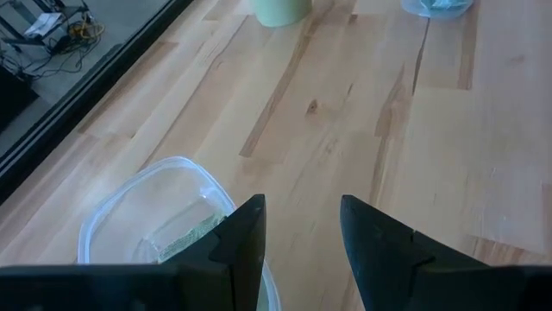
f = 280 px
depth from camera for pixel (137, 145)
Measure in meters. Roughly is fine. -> Roughly 0.29 meters.
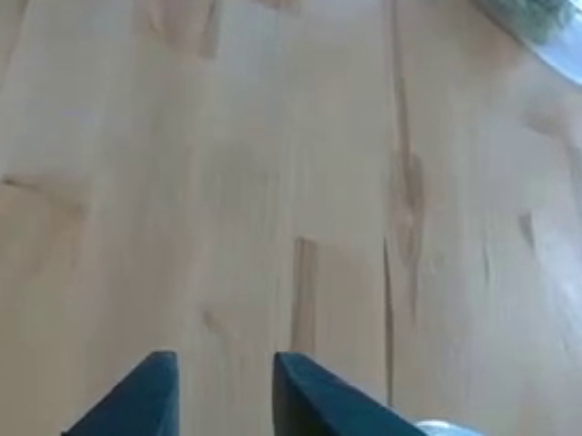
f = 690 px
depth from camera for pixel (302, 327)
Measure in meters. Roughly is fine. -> Roughly 0.28 meters.
